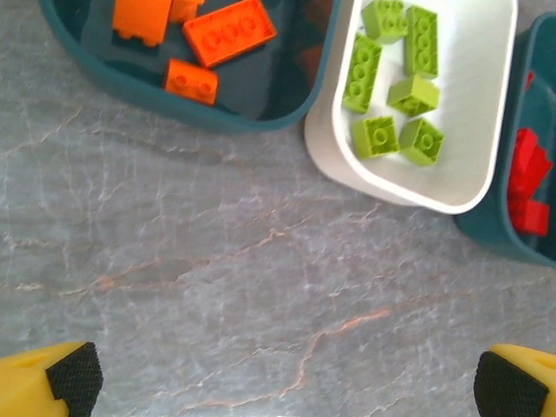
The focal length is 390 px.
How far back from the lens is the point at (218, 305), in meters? 0.282 m.
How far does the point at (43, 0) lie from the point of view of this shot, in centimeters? 19.2 cm.
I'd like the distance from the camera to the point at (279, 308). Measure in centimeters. 30.3 cm.
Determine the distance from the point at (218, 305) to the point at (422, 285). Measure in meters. 0.201 m.
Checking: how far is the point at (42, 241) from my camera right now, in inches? 9.4 in.
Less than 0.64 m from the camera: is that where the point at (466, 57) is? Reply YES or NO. YES.
